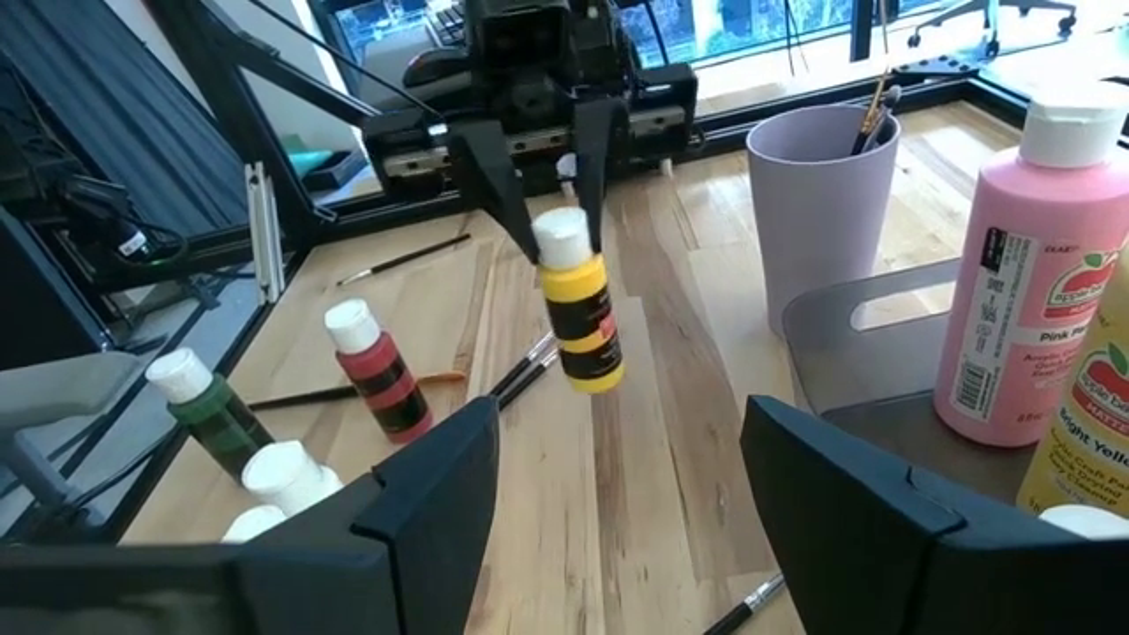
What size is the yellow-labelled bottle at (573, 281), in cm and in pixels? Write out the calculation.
Physical size ≈ 10.0 cm
Edges: (559, 208), (596, 391)
Apparent size = √((596 − 559)² + (391 − 208)²) = 187 px
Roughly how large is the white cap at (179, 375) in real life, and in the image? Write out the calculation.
Physical size ≈ 3.0 cm
Edges: (160, 356), (198, 394)
Apparent size = √((198 − 160)² + (394 − 356)²) = 54 px
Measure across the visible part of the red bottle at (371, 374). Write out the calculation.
Physical size ≈ 3.2 cm
Edges: (353, 384), (401, 358)
Apparent size = √((401 − 353)² + (384 − 358)²) = 55 px
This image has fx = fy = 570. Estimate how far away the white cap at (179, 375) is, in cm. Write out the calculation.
Depth = focal length × physical size / apparent size = 570 × 3.0 / 54 = 31.7 cm
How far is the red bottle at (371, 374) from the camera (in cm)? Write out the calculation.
Depth = focal length × physical size / apparent size = 570 × 3.2 / 55 = 33.2 cm
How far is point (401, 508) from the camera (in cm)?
6.3
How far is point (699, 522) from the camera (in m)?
0.283
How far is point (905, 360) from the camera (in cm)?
29.7
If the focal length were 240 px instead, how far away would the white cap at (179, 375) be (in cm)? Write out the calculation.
Depth = focal length × physical size / apparent size = 240 × 3.0 / 54 = 13.3 cm
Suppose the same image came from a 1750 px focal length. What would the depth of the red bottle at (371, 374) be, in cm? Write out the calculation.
Depth = focal length × physical size / apparent size = 1750 × 3.2 / 55 = 101.8 cm
